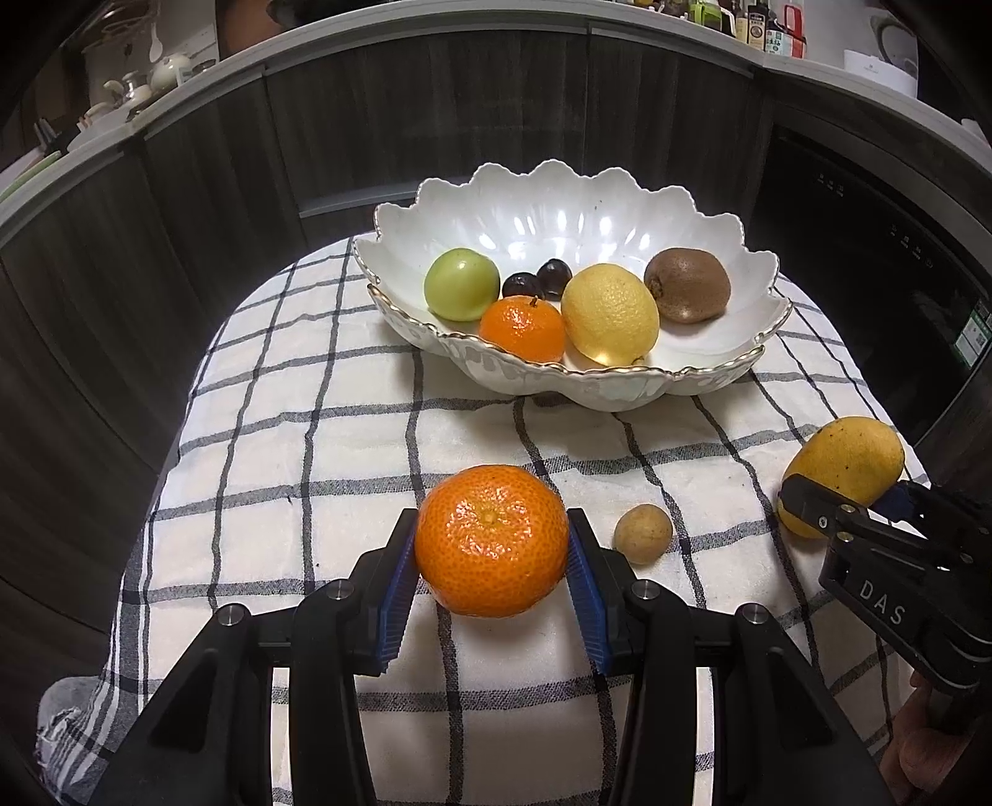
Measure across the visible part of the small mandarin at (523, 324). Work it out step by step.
Actual size ≈ 4.6 cm
Endpoints: (488, 307), (566, 346)
Size in the image = √((566 - 488)² + (346 - 307)²) = 87 px
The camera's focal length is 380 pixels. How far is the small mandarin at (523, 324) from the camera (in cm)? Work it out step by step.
Distance from the camera = focal length × actual size / size in the image = 380 × 4.6 / 87 = 20.1 cm
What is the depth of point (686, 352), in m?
0.222
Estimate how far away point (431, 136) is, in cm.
55.6
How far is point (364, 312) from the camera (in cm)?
27.5
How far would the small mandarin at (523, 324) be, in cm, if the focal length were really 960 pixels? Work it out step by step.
Distance from the camera = focal length × actual size / size in the image = 960 × 4.6 / 87 = 50.8 cm
